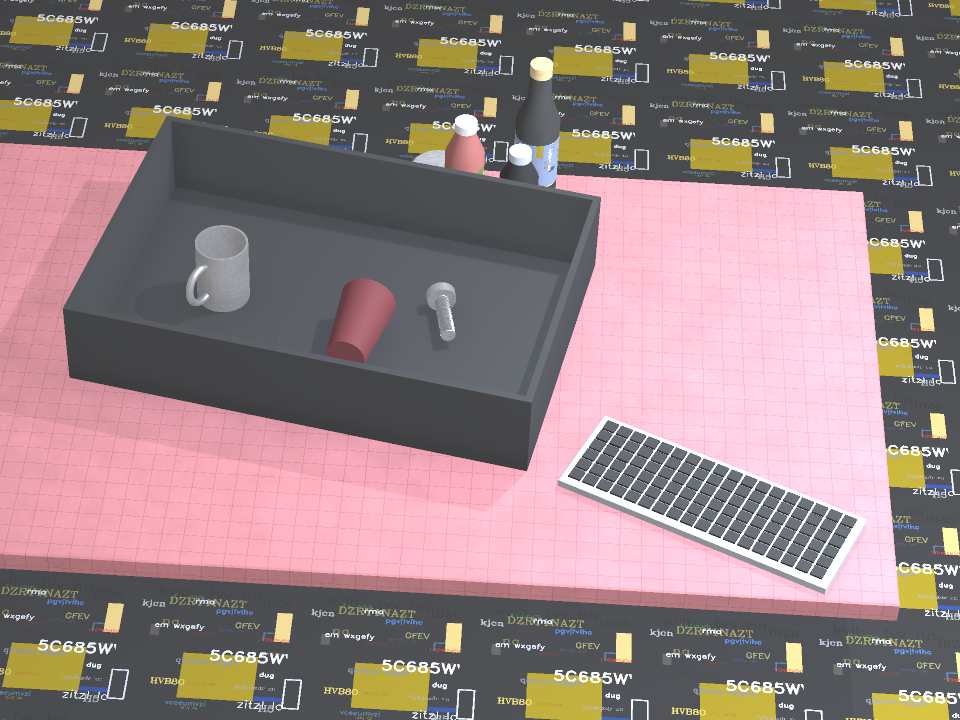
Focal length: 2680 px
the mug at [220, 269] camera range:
11.4ft.
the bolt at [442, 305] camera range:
11.5ft.
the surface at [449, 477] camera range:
10.9ft.
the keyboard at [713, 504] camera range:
10.7ft.
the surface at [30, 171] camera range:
12.2ft.
